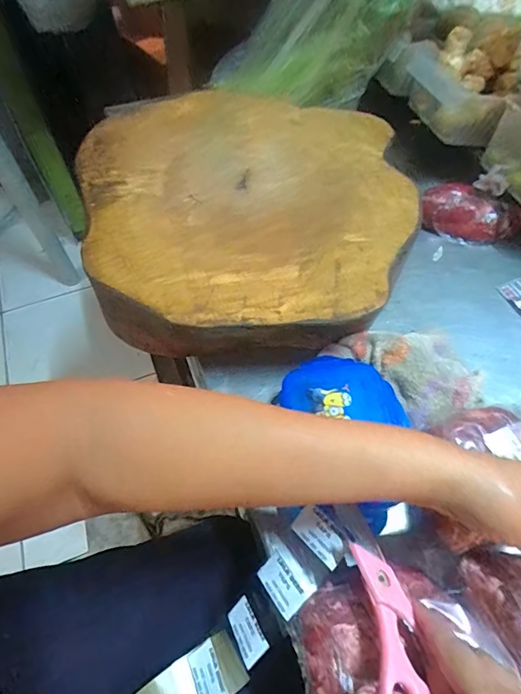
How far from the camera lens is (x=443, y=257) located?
0.59m

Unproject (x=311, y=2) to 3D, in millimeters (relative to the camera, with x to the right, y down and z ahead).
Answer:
(72, -486, 632)

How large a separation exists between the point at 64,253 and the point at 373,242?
4.087ft

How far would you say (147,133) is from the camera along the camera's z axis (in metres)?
0.58

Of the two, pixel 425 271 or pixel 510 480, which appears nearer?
pixel 510 480

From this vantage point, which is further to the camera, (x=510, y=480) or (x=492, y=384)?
(x=492, y=384)

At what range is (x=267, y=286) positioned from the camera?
1.422ft

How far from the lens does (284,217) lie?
0.49 meters

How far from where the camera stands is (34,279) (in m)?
1.45

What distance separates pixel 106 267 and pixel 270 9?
518 mm

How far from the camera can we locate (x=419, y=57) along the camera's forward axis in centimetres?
61.2

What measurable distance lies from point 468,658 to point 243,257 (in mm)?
362

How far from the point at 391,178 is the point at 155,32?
4.083ft

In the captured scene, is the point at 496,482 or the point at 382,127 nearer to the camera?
the point at 496,482

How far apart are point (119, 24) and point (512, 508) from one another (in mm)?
1505

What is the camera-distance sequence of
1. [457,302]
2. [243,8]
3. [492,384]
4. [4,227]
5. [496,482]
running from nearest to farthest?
[496,482] < [492,384] < [457,302] < [243,8] < [4,227]

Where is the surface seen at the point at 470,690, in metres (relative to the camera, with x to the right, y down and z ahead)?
(0.116, 0.189, 0.247)

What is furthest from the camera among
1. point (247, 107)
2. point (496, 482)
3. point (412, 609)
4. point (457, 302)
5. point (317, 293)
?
point (247, 107)

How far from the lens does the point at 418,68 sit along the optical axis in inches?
24.39

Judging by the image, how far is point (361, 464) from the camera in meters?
0.27

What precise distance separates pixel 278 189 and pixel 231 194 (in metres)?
0.06

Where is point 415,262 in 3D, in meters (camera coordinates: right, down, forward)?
(0.203, -0.111, 0.589)

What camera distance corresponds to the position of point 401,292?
22.09 inches
